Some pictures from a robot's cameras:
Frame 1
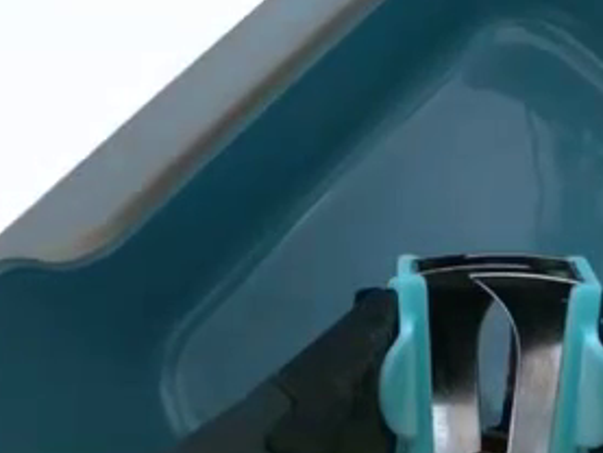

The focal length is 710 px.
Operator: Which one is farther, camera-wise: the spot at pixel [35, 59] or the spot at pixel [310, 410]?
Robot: spot at pixel [35, 59]
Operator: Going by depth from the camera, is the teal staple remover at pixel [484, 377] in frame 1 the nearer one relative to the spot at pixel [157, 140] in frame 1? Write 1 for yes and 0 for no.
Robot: 1
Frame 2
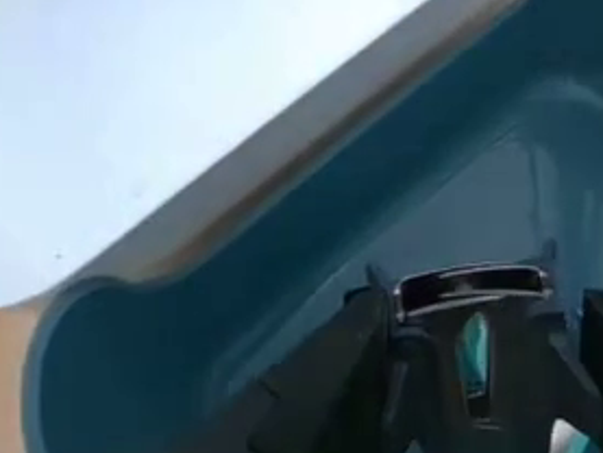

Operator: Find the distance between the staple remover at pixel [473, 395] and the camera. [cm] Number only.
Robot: 9.9
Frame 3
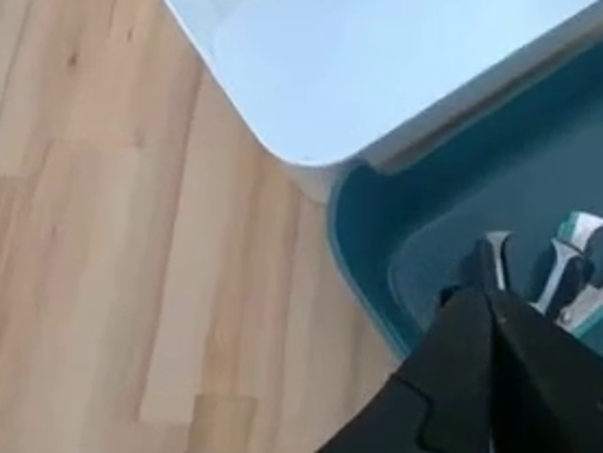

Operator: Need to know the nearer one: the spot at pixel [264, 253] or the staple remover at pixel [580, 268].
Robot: staple remover at pixel [580, 268]
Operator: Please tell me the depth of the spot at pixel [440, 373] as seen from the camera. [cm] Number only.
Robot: 7.5
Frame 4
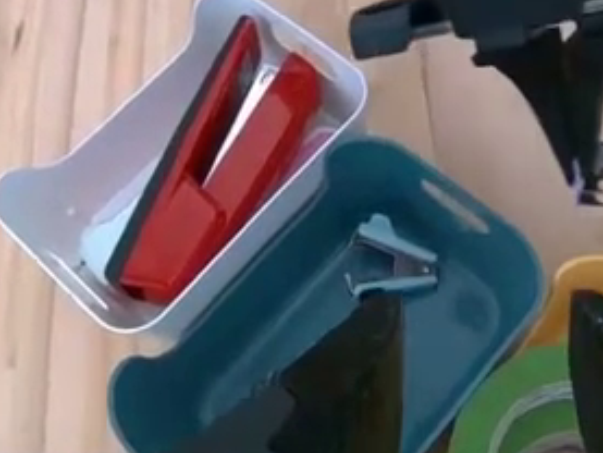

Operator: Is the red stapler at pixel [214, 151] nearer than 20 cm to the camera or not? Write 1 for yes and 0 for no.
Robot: 0
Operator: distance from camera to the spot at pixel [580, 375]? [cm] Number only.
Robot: 9.4
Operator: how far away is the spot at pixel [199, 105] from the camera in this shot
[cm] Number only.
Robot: 42.3
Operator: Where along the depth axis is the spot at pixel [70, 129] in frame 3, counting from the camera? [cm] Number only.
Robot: 36.8
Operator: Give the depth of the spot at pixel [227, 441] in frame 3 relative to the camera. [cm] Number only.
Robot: 31.5
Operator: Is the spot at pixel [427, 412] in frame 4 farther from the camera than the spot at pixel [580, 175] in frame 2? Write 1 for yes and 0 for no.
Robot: 1
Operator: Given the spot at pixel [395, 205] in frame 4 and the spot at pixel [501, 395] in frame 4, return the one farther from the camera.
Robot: spot at pixel [395, 205] in frame 4
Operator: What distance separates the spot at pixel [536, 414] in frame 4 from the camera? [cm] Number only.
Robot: 32.8
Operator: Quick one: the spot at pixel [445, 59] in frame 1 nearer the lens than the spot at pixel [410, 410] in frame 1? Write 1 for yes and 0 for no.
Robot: 0
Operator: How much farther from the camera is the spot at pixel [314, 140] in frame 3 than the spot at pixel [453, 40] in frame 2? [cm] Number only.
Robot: 15.8
